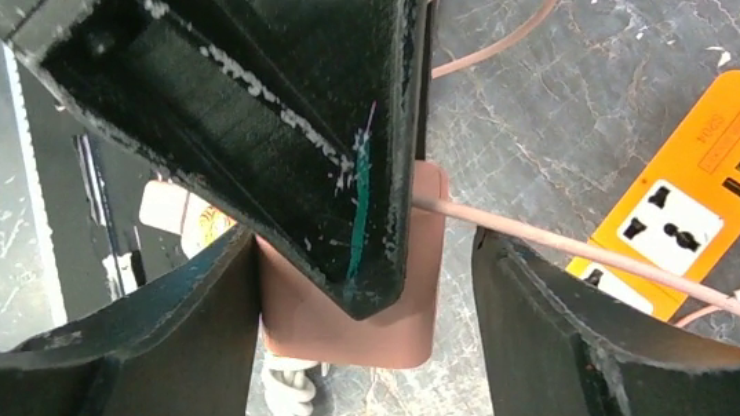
[request] If something struck the orange strip at (703, 194) on its left as seen in the photo, would the orange strip at (703, 194) move toward the edge or the middle of the frame?
[reply] the edge
[request] If this photo were flipped top-to-bottom, on which side would the orange strip at (703, 194) appear, right or left?
[reply] right
[request] Suppose a depth-based mist overlay is applied to the picture. Which of the orange strip at (703, 194) or the plug at (400, 332) would be hidden more by the mist?
[reply] the orange strip
